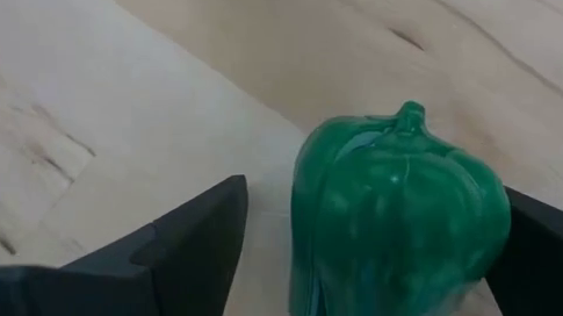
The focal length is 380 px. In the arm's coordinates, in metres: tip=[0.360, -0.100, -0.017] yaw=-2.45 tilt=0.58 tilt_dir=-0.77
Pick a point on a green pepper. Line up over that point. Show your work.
Green pepper: pixel (392, 221)
Where the gripper would land: (355, 188)
Offset right in the picture ~ 0.006 m
Offset up in the picture ~ -0.007 m
Picture right, in the arm's axes = (cos(yaw), sin(yaw)) = (cos(-2.45), sin(-2.45)) = (-0.770, -0.638)
Picture up, in the arm's axes = (-sin(yaw), cos(yaw)) = (0.638, -0.770)
Move = offset right * picture right + offset up * picture up = 0.006 * (-0.770, -0.638) + (-0.007) * (0.638, -0.770) = (-0.009, 0.002) m
New position = tip + move = (0.360, -0.100) + (-0.009, 0.002) = (0.351, -0.098) m
Distance to move = sqrt((-0.009)**2 + 0.002**2) = 0.009 m
Lined up to begin with (within 0.02 m)? 0.009 < 0.02, so yes
